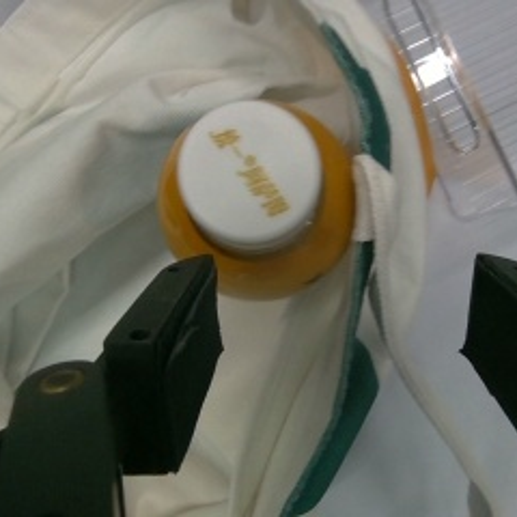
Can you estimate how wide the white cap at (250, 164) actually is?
0.029 m
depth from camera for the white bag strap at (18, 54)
0.203 m
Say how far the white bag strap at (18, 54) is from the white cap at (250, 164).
0.172 m
